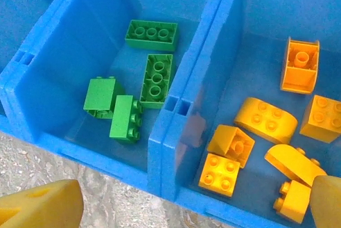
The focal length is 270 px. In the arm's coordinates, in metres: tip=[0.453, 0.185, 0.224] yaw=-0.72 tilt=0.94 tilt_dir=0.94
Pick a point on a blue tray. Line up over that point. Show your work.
Blue tray: at (179, 123)
Going straight down, the gripper lands at: (217, 215)
Gap right in the picture: about -0.022 m
Gap up in the picture: about 0.059 m
Picture right, in the arm's axes = (cos(yaw), sin(yaw)) = (cos(-0.72), sin(-0.72)) = (0.752, -0.659)
Picture up, in the arm's axes = (-sin(yaw), cos(yaw)) = (0.659, 0.752)
Move = gap right * picture right + gap up * picture up = -0.022 * (0.752, -0.659) + 0.059 * (0.659, 0.752) = (0.022, 0.059) m
Goal = tip + move = (0.453, 0.185) + (0.022, 0.059) = (0.475, 0.244) m
Length of the move = sqrt(0.022^2 + 0.059^2) = 0.063 m
Lined up already (within 0.02 m)? 0.063 >= 0.02, so no
